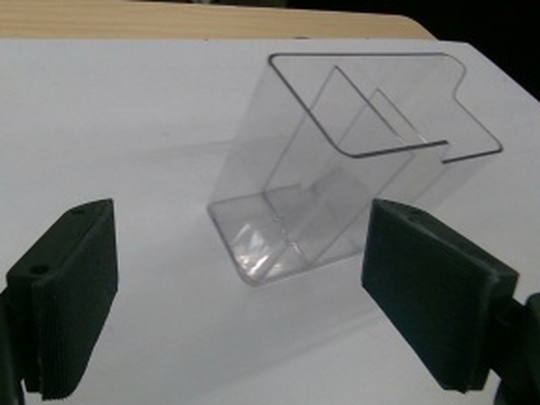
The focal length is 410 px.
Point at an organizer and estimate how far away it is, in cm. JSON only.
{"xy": [359, 133], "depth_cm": 18.5}
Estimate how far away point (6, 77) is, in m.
0.263
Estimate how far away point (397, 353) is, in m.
0.220
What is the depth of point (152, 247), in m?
0.218
